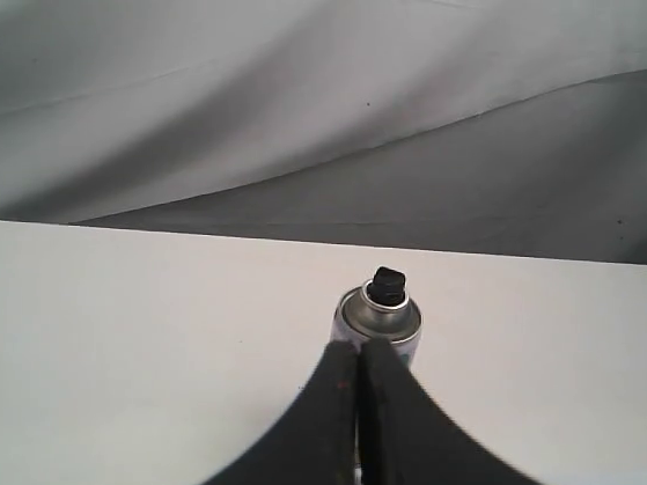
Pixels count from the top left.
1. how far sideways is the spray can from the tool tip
right: 0.5 inches
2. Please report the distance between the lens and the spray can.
around 14.2 inches
